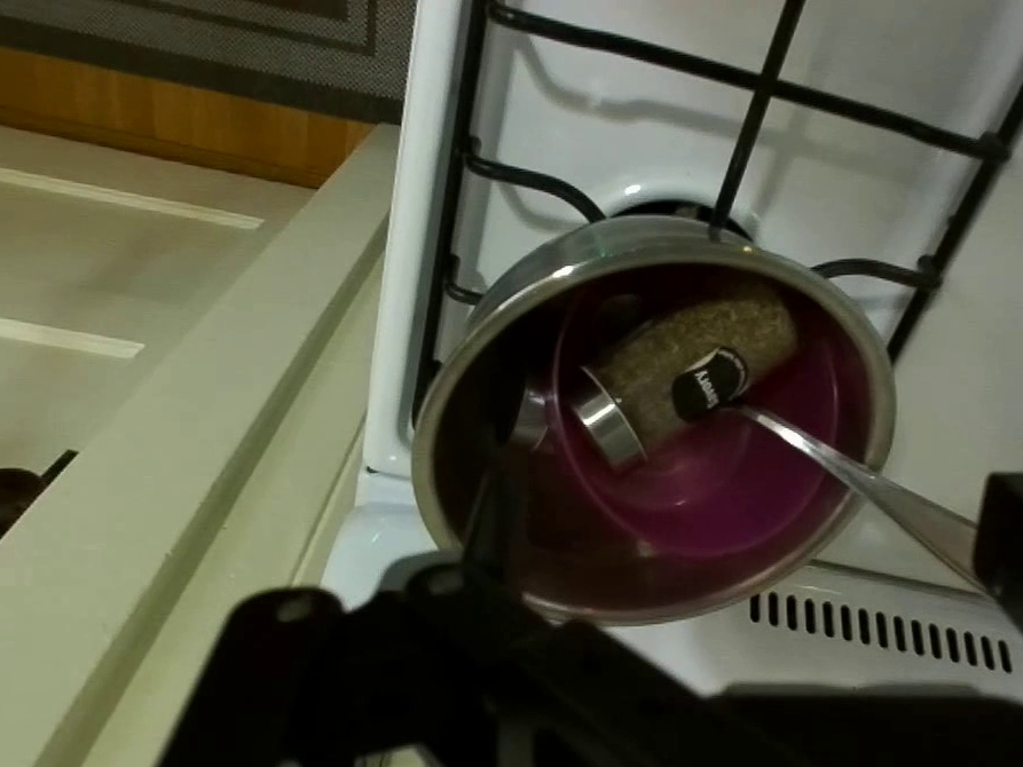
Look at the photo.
From the image, the width of the spice jar at (687, 362) is estimated at 4.0 centimetres.
Looking through the camera, the spice jar at (687, 362) is about 30.4 centimetres away.
Based on the photo, the length of the spice jar at (687, 362) is estimated at 8.6 centimetres.
Going straight from the magenta cup at (723, 488) to the metal spoon at (942, 530) covers 8.6 centimetres.
